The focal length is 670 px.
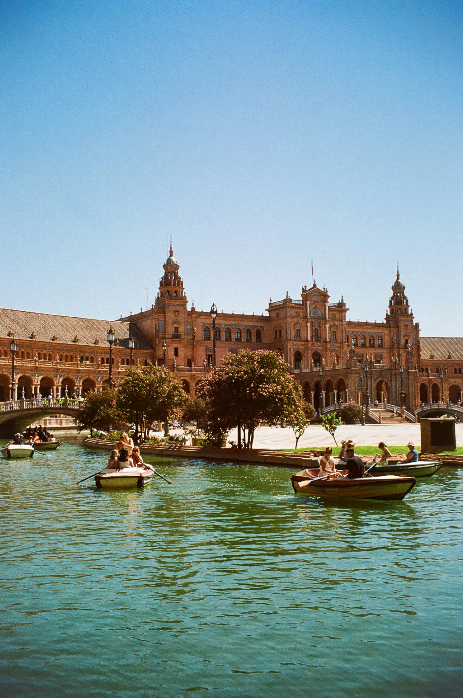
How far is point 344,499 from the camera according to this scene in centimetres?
1791

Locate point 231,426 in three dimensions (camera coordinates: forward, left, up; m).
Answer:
(30.84, 0.01, -3.59)

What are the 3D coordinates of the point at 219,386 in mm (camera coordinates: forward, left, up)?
(29891, 542, -1672)

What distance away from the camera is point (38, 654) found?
25.2 feet

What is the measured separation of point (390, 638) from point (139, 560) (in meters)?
5.15

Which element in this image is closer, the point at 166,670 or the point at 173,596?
the point at 166,670

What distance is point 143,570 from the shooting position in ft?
36.4

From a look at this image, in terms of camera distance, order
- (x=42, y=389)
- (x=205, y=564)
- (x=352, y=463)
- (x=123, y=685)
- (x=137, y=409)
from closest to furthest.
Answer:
(x=123, y=685)
(x=205, y=564)
(x=352, y=463)
(x=137, y=409)
(x=42, y=389)

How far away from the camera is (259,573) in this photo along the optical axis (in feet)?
35.8

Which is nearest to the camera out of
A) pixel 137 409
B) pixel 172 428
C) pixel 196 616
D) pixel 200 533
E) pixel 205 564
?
pixel 196 616

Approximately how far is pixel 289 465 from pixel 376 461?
5.59 metres

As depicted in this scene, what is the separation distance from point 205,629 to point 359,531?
21.1 ft

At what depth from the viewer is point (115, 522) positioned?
15469mm

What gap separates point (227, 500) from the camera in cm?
1862

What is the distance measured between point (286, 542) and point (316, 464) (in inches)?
473

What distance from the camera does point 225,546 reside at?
1280cm

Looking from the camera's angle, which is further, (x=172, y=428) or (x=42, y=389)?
(x=42, y=389)

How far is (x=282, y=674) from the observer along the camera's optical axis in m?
7.16

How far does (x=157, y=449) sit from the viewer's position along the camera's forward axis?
3400 centimetres

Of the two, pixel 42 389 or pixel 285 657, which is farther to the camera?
pixel 42 389

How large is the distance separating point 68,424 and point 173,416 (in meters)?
28.8

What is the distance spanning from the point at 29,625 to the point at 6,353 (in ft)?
236

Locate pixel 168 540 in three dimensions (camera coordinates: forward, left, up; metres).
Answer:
(13.45, 1.27, -3.84)
